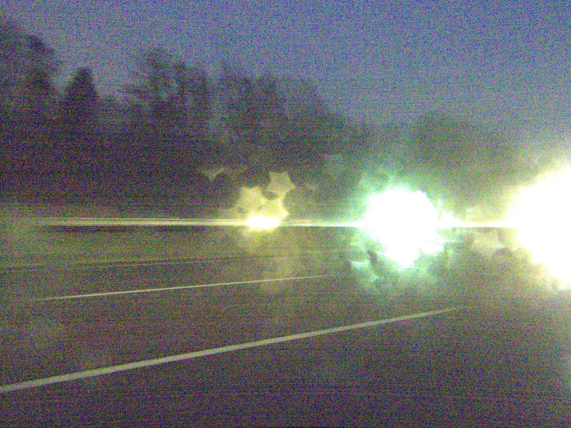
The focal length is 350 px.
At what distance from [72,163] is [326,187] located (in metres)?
31.8

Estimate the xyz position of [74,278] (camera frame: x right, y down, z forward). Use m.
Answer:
(-4.70, 1.38, 8.13)

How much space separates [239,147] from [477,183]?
123 feet

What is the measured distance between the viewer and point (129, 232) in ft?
38.8

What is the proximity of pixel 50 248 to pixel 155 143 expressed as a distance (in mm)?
39269

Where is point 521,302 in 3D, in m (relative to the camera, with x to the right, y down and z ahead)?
(4.22, 1.52, 6.04)

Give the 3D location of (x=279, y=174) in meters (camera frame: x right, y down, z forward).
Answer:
(-0.77, -5.13, 48.27)

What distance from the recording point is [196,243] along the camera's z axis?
12785 mm

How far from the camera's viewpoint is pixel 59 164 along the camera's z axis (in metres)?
35.2

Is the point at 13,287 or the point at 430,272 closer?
the point at 13,287

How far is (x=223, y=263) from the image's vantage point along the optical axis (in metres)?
10.5

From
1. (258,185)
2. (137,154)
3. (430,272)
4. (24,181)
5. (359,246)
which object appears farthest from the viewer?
(258,185)

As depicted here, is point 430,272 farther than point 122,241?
No

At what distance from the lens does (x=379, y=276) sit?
8508mm

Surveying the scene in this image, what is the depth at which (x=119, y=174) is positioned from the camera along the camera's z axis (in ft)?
123

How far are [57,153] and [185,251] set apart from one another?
32467 millimetres

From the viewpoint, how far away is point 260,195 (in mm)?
47383

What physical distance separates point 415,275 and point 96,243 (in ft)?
31.6

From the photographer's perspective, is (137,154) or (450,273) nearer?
(450,273)

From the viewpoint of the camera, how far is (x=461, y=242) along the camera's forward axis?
1915cm

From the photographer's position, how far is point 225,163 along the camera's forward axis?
46.0 m

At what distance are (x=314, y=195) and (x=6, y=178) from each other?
34.0 metres

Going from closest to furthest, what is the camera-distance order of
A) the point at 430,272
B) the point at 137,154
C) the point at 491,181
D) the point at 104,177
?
1. the point at 430,272
2. the point at 104,177
3. the point at 137,154
4. the point at 491,181
